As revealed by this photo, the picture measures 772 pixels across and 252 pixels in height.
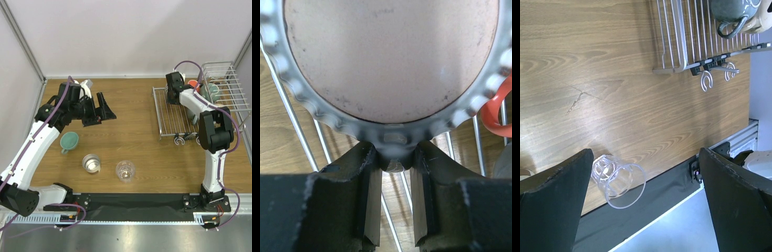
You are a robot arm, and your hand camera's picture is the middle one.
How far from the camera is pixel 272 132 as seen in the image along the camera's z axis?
219mm

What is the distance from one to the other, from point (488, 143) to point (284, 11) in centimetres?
19.0

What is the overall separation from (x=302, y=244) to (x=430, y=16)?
79 mm

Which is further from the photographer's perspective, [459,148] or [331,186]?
[459,148]

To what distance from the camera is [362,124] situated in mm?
95

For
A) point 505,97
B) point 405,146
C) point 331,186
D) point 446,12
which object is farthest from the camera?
point 505,97

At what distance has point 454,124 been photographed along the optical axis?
9.4cm

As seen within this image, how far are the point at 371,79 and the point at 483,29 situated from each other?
48 mm

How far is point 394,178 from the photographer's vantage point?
8.50 inches

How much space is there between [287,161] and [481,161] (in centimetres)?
20.1

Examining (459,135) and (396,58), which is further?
(459,135)

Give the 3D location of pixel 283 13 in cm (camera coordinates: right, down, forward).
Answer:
(-3.8, -4.1, 7.7)

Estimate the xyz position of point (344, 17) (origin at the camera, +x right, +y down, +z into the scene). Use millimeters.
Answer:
(-16, -40, 77)

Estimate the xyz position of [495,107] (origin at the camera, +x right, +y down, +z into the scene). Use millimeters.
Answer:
(72, -12, 133)

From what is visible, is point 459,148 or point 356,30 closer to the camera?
point 356,30

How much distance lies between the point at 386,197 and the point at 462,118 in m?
0.154

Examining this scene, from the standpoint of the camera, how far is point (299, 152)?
0.727 feet

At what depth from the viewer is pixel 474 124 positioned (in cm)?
19.0

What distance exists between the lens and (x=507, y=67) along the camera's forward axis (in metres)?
0.083

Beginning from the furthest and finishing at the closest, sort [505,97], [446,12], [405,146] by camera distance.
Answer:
[505,97], [405,146], [446,12]

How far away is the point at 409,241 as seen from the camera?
22.8 cm

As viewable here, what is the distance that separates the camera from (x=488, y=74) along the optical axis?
8.5cm

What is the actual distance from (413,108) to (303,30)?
0.176ft
